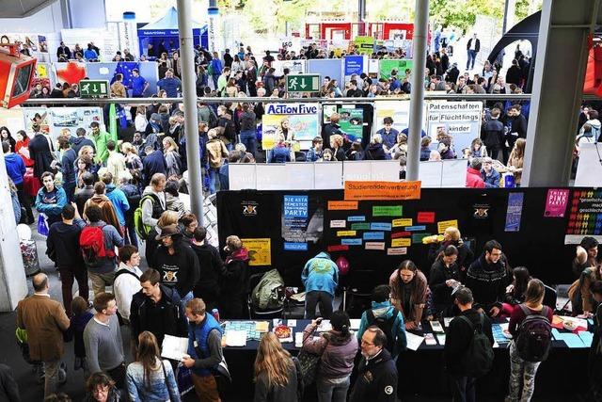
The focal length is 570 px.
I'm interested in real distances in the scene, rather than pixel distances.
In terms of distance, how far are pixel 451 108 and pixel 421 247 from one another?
434cm

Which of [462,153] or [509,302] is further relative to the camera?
[462,153]

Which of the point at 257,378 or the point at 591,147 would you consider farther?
the point at 591,147

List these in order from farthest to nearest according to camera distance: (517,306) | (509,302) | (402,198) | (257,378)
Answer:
(402,198) → (509,302) → (517,306) → (257,378)

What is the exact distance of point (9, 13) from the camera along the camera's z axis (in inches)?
480

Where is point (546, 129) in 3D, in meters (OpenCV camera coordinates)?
(3.35, -0.97, 7.77)

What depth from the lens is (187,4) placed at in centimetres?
693

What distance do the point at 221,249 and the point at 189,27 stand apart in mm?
2859

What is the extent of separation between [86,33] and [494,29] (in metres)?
20.8

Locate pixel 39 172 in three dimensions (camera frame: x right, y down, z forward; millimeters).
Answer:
(-5106, -550, 11133)

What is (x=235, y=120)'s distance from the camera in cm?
1466

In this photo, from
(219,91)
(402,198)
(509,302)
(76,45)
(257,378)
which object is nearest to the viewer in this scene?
(257,378)

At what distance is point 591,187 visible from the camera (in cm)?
766

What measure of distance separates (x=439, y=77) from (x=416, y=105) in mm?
14284

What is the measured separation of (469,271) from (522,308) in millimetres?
1112

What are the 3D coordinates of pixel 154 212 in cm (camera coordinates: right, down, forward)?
(-198, 15, 775)

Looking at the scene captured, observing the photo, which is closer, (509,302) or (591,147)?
(509,302)

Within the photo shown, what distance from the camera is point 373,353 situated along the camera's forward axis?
4.35 m

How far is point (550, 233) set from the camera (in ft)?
25.7

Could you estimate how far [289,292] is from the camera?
738 cm

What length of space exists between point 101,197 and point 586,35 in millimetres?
6613

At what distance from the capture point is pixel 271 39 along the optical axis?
35.2 meters

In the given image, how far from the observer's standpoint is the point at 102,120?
11.4m
